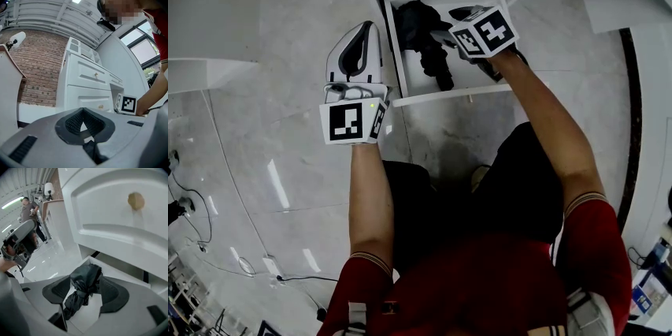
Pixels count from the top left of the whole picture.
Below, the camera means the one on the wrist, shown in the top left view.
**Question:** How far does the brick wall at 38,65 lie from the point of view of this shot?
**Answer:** Approximately 0.673 m.

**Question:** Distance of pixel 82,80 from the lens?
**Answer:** That's 0.272 m.

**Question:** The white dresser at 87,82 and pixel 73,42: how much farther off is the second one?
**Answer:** by 0.643 m

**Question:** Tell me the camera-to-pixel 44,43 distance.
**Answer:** 0.815 m, roughly.

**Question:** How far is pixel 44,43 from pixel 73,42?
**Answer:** roughly 0.744 m

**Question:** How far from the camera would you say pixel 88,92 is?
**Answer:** Roughly 0.269 m from the viewpoint.

